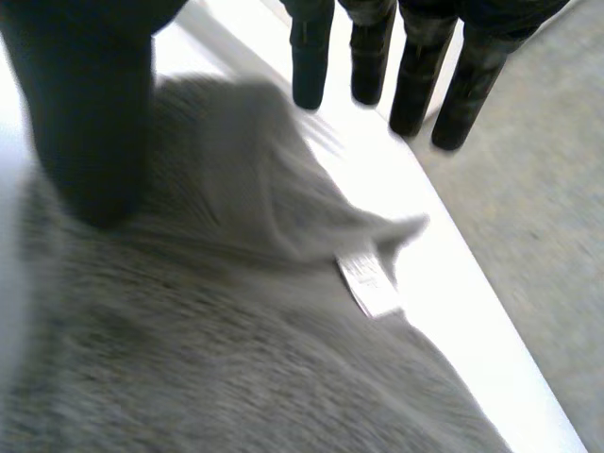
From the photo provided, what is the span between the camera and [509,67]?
750 millimetres

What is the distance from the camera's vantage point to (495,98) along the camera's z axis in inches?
29.42

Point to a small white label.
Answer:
(369, 282)

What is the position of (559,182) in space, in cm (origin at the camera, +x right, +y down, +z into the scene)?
(43.3, -6.8, 61.2)

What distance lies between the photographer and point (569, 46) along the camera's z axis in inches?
26.81

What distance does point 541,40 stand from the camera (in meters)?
0.724

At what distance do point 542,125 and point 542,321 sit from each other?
1.148 ft

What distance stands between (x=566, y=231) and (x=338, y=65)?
1.588ft

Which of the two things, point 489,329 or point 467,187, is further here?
point 467,187

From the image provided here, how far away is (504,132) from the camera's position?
71.0 centimetres

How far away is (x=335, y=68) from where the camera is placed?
700 mm

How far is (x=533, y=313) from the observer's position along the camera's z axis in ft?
1.879

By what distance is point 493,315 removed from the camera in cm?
54.1

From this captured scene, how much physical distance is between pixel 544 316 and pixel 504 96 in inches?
17.09

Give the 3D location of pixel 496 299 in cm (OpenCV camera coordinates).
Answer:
(32.4, 12.5, 60.5)

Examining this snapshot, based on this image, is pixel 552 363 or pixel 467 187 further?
pixel 467 187

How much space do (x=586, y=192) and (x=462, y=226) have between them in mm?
195
